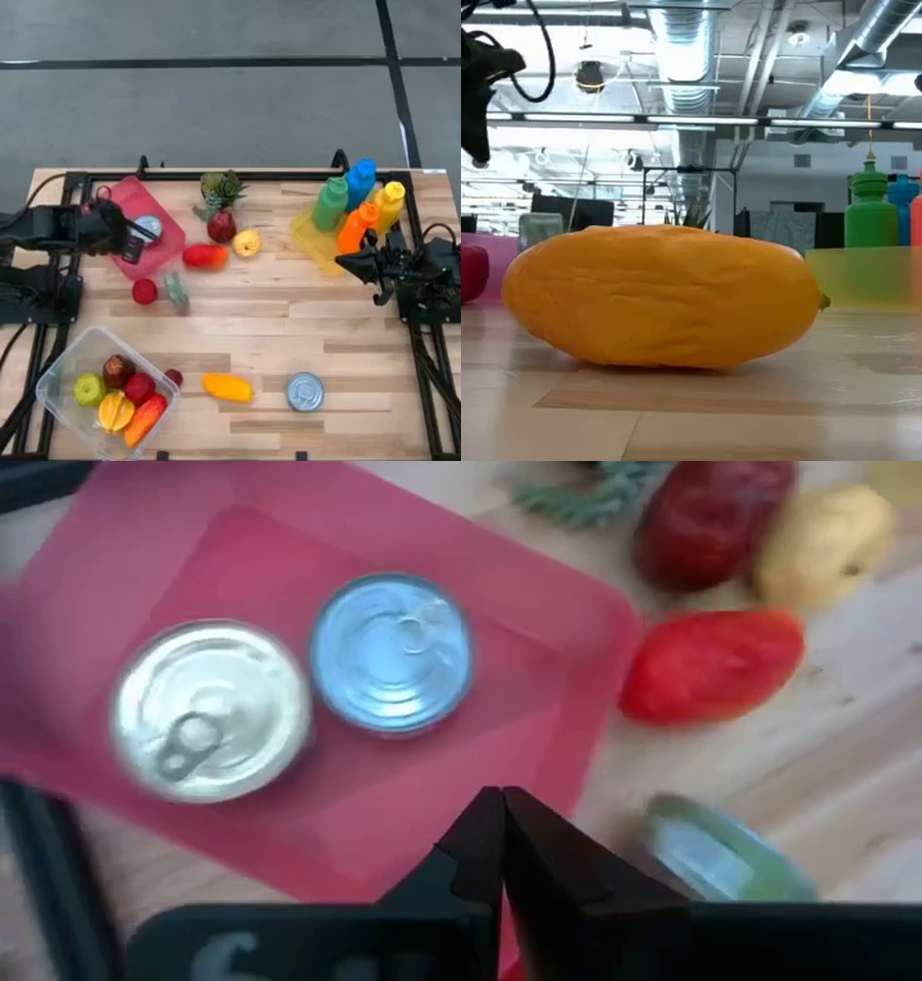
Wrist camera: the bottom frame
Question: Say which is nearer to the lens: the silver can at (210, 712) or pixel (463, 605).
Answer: silver can at (210, 712)

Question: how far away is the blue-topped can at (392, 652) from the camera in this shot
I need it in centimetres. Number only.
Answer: 24.2

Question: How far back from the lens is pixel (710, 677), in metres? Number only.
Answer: 0.240

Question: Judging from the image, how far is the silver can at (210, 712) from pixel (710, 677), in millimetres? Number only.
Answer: 246

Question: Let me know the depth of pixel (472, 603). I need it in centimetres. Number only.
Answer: 28.6

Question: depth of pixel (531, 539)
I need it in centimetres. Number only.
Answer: 30.4

